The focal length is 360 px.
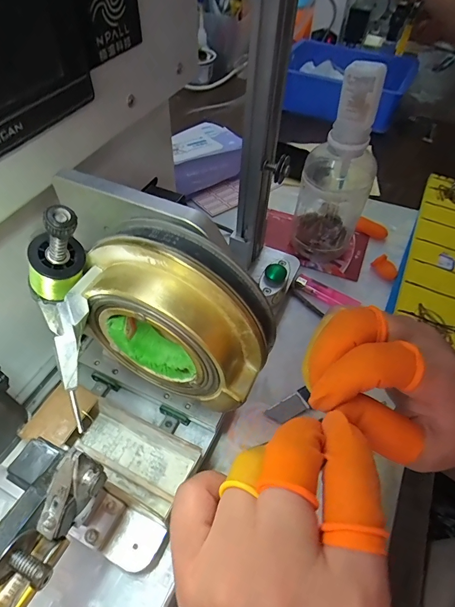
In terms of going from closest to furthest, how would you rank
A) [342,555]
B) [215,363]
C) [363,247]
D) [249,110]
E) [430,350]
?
[342,555] → [430,350] → [215,363] → [249,110] → [363,247]

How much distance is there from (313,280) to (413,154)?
40.7 cm

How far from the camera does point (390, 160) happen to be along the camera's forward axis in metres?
0.678

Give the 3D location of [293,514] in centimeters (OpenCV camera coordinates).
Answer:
(2.0, 6.5, 10.8)

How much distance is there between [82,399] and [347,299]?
0.294 m

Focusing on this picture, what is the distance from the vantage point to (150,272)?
0.176 meters

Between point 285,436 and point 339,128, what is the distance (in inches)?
12.89

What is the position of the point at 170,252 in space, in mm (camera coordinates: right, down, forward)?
(-27, -24, 169)

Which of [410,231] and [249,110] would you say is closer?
[249,110]

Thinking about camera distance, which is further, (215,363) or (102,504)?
(102,504)

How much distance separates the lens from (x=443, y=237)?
45.1 centimetres

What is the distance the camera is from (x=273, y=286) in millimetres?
371

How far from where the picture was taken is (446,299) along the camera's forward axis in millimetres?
392

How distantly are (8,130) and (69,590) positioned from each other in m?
0.300

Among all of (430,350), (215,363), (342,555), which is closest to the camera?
(342,555)

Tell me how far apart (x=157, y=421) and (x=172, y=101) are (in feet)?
2.132

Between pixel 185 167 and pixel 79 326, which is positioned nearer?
pixel 79 326

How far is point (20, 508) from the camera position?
162mm

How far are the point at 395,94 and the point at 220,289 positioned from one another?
1.926ft

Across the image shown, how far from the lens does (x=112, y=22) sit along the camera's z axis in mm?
222

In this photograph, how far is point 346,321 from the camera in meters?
0.166

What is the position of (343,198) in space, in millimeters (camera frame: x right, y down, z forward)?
(121, -109, 381)

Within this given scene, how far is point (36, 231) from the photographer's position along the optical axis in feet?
0.877
